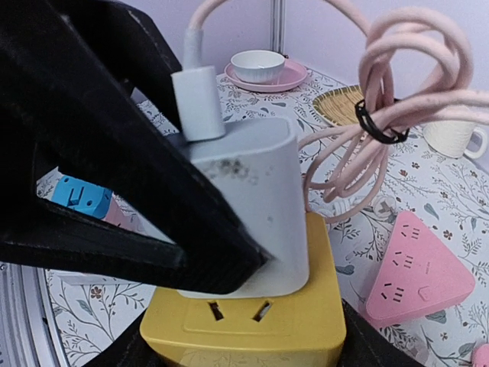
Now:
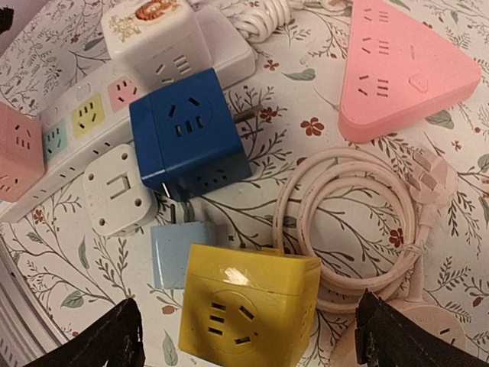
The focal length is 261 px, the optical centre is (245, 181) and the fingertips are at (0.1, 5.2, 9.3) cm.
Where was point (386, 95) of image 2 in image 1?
[399, 300]
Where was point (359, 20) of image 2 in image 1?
[397, 234]
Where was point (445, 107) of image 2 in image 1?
[443, 308]
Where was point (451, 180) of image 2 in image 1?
[429, 364]
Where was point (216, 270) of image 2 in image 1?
out of view
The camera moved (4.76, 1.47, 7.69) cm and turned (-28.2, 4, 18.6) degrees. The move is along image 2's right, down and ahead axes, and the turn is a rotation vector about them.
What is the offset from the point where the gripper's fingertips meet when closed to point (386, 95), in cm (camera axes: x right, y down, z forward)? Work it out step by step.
Match in image 1: (399, 300)
Lens distortion: too large to triangulate
Depth by eye ~ 15.4 cm
Right of the camera ~ 9.6 cm
Down from the camera ~ -5.9 cm
Offset = (right, down, depth) - fingertips = (9.6, -5.9, 15.4) - (0.1, 5.2, 9.3) = (9.5, -11.1, 6.1) cm
Between the fingers? no
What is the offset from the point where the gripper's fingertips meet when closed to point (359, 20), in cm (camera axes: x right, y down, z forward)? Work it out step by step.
Match in image 1: (397, 234)
Lens distortion: too large to triangulate
Depth by eye ~ 17.8 cm
Right of the camera ~ 9.7 cm
Down from the camera ~ -13.7 cm
Offset = (right, down, depth) - fingertips = (9.7, -13.7, 17.8) - (0.1, 5.2, 9.3) = (9.6, -18.9, 8.5) cm
Between the fingers? no
